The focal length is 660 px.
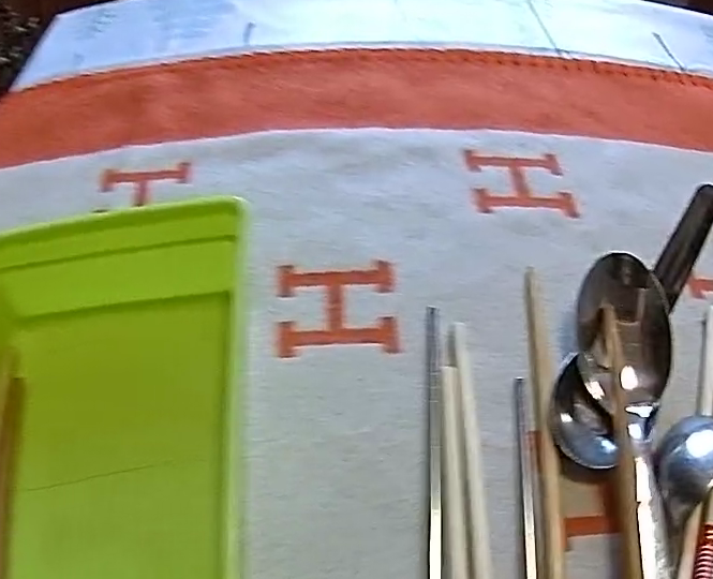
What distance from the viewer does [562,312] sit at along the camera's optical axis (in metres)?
0.256

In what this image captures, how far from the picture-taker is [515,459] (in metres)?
0.219

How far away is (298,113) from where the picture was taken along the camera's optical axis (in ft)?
1.094

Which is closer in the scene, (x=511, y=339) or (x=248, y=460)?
(x=248, y=460)

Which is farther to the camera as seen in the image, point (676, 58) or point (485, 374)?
point (676, 58)

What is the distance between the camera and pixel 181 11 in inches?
16.62

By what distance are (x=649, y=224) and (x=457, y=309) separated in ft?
0.355

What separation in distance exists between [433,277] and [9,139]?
25.7 cm

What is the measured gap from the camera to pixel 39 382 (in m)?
0.239

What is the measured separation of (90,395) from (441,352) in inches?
5.29

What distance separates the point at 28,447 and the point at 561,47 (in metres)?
0.365

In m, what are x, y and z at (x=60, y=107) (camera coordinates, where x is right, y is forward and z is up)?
(-0.172, 0.352, 0.115)

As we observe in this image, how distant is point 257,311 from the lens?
258mm

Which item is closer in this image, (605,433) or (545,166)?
(605,433)

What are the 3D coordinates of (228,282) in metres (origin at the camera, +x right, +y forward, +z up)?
(-0.049, 0.254, 0.004)

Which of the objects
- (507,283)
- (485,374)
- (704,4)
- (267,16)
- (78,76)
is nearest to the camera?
(485,374)

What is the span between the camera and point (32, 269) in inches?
9.52

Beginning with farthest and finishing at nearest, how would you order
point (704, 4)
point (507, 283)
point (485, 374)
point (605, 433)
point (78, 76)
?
point (704, 4)
point (78, 76)
point (507, 283)
point (485, 374)
point (605, 433)

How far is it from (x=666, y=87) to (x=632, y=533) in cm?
28.0

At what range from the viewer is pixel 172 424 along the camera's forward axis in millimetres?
227

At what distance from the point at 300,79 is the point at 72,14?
229 millimetres

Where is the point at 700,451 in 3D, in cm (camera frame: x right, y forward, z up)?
(12.3, 20.8, -5.3)

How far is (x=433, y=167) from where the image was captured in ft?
1.003
